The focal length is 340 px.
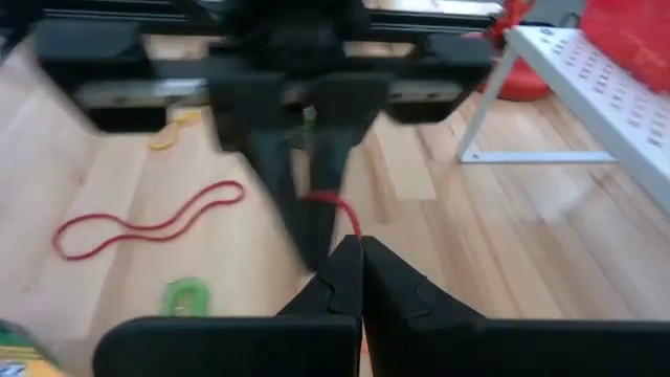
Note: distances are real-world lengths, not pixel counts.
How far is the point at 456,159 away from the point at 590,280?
0.521ft

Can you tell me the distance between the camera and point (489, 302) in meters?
0.258

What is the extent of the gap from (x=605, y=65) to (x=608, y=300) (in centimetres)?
18.1

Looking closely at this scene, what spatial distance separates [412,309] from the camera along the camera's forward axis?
0.061m

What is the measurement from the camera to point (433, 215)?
1.015 feet

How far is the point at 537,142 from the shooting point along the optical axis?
1.295 ft

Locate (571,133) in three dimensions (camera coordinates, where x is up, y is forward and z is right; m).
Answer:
(0.071, 0.414, 0.295)

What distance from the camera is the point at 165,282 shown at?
0.245m

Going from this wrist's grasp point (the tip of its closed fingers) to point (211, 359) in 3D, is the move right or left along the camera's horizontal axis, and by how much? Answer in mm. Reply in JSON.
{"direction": "left", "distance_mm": 23}

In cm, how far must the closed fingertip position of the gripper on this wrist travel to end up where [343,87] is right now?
6.6

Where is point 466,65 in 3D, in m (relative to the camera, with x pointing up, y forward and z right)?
(0.056, 0.149, 0.059)

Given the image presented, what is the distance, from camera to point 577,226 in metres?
0.316

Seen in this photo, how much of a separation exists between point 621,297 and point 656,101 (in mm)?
160

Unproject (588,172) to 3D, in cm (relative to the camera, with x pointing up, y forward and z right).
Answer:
(2.1, 37.0, 28.3)

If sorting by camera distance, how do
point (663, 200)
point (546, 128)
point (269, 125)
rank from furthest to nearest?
point (546, 128)
point (663, 200)
point (269, 125)

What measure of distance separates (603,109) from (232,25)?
20.8cm

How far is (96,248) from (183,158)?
109mm

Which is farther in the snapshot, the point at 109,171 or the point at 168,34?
the point at 168,34

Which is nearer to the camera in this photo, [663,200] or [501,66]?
[663,200]

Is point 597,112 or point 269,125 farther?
point 597,112

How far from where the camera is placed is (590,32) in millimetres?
250

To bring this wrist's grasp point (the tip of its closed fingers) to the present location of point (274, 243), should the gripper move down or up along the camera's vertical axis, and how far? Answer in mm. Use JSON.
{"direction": "down", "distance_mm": 24}

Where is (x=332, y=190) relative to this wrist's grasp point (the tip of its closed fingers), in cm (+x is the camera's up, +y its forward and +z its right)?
(1.9, 2.7, -1.0)

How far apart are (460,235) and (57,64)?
0.287 metres

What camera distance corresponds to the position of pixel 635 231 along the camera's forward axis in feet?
1.049

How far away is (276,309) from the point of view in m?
0.240

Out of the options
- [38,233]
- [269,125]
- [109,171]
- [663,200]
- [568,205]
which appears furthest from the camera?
[568,205]
